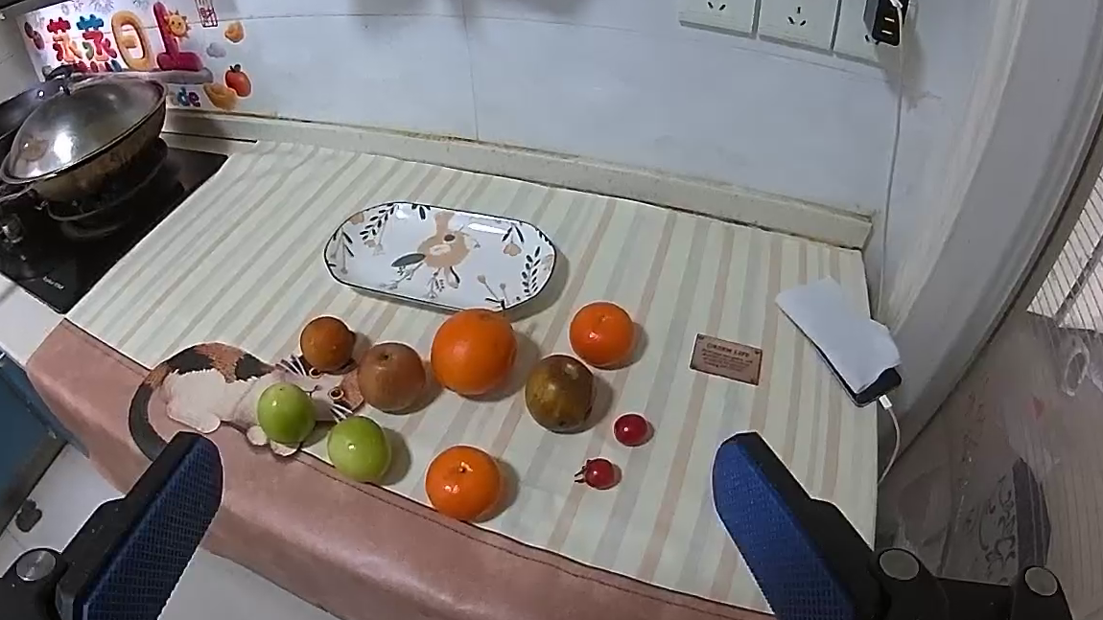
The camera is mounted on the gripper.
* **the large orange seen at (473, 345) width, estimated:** 0.081 metres
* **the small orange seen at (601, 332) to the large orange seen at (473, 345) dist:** 0.126 metres
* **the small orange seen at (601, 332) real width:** 0.066 metres
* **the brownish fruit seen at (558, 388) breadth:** 0.063 metres
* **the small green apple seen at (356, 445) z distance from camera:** 0.521 metres
